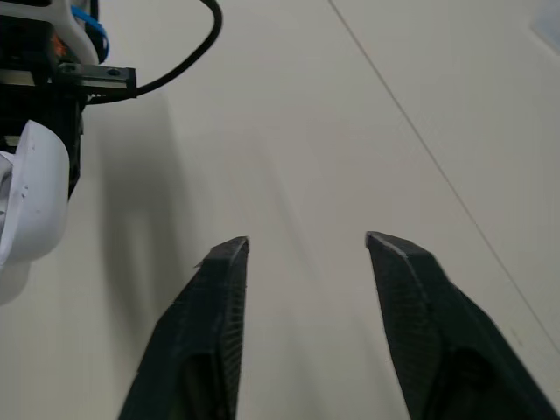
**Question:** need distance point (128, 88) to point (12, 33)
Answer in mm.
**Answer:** Roughly 46 millimeters.

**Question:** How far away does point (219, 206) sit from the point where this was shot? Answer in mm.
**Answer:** Roughly 273 millimeters.

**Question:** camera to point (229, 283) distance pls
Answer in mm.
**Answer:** Roughly 71 millimeters.

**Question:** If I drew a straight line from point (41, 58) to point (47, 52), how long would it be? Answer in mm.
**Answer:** Roughly 4 millimeters.

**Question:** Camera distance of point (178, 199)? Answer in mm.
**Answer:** Roughly 273 millimeters.

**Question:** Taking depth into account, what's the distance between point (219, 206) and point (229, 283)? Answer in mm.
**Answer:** Roughly 207 millimeters.

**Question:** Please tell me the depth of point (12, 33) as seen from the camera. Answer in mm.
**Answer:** Roughly 137 millimeters.

